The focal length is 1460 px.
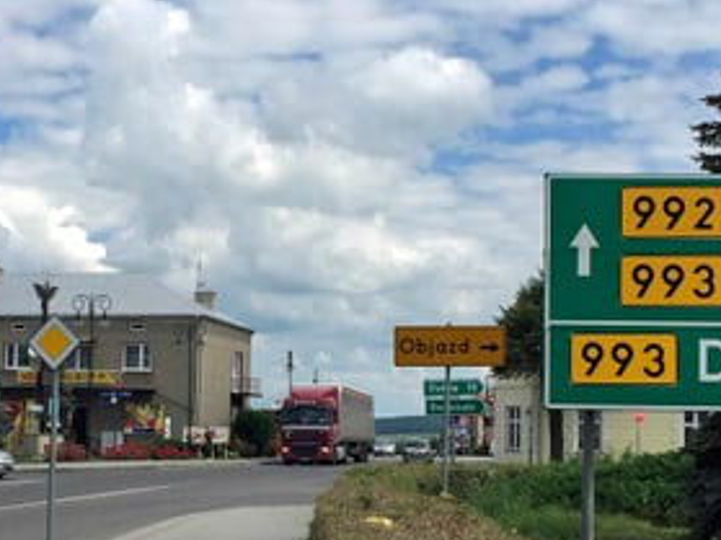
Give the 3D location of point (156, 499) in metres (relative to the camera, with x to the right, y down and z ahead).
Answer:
(-5.13, 5.78, 36.26)

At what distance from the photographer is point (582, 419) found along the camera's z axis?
9251 mm

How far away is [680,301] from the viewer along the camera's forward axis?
887cm

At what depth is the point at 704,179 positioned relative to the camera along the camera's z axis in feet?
29.3

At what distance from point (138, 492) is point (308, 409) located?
2801cm

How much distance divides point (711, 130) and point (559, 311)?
1354 cm

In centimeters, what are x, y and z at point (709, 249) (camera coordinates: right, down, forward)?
(209, -12, 890)

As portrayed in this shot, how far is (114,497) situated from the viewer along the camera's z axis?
122 ft

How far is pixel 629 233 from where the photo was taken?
29.5 feet

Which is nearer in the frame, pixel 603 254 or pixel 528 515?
pixel 603 254

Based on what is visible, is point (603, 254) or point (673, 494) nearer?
point (603, 254)

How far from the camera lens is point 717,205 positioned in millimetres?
8892

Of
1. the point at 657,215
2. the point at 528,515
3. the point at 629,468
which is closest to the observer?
the point at 657,215

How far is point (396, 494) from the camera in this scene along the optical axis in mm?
15903

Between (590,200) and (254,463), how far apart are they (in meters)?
65.6

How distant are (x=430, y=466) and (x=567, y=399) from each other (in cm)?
1864

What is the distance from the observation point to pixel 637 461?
96.9 ft

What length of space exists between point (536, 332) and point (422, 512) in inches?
1452

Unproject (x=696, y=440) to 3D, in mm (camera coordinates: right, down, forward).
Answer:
(5047, 2576, 22120)

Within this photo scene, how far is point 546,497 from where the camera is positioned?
92.4 ft

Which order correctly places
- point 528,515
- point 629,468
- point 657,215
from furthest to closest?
point 629,468
point 528,515
point 657,215

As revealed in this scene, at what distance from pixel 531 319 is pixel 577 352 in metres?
41.5
